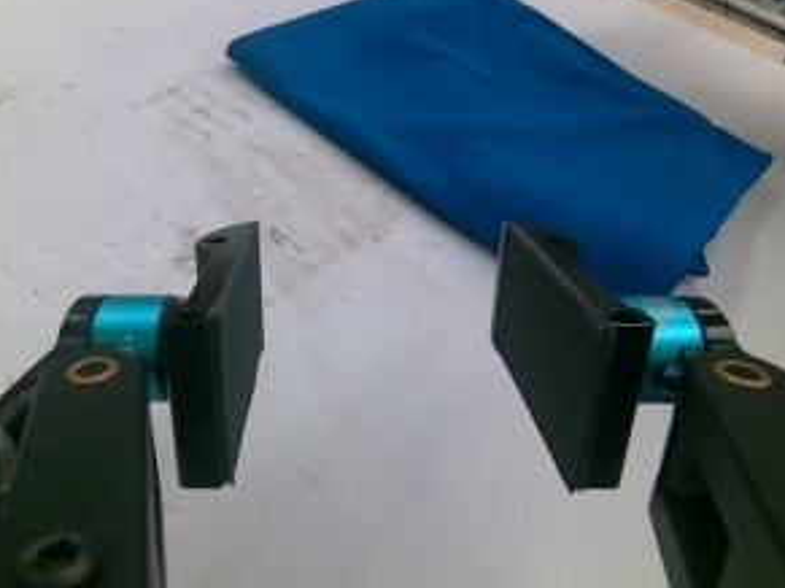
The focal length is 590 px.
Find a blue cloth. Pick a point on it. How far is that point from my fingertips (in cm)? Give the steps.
Where the fingertips would meet: at (381, 274), depth ≈ 11.2 cm
Blue cloth: at (441, 82), depth ≈ 30.5 cm
Ahead = object depth - fingertip depth = 30.5 - 11.2 = 19.3 cm
Right of the fingertips ≈ 4.8 cm
Down from the fingertips ≈ -9.7 cm
Distance = sqrt(ahead^2 + right^2 + down^2) = sqrt(19.3^2 + 4.8^2 + (-9.7)^2) = 22.1 cm
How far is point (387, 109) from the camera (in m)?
0.282
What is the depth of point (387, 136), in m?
0.268
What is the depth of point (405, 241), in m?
0.229
